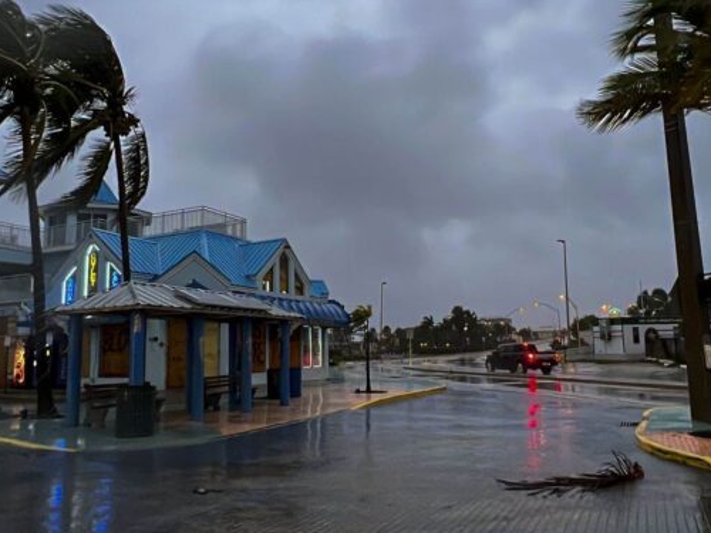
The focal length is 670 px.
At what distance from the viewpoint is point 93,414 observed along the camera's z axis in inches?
582

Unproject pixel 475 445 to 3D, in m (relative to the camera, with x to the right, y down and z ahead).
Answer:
(2.09, 3.13, 11.69)

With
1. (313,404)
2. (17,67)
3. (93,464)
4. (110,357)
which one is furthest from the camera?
(110,357)

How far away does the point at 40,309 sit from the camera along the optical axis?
16800 millimetres

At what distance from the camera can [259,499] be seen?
7.73 m

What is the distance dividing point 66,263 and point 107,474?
19365 millimetres

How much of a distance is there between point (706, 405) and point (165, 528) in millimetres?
10983

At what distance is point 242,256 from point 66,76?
46.0ft

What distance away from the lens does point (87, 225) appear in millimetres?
33456

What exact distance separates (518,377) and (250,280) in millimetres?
16640

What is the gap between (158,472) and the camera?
949 cm

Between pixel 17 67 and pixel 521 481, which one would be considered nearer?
pixel 521 481

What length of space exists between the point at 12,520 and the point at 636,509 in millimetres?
6528

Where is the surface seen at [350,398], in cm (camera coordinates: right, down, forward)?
(-17, 428, 2156)

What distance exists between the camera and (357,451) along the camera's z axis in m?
11.3

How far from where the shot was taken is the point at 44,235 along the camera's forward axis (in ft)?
113

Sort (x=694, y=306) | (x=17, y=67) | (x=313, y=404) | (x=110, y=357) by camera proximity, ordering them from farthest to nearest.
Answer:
(x=110, y=357)
(x=313, y=404)
(x=17, y=67)
(x=694, y=306)

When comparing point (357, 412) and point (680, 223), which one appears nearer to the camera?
point (680, 223)

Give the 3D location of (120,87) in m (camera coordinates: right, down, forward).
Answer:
(-5.92, -4.50, 16.65)

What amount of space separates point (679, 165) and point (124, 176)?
43.3ft

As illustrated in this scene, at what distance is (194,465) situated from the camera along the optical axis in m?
10.1

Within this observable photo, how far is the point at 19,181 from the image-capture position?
16357 millimetres

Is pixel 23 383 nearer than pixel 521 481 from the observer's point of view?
No
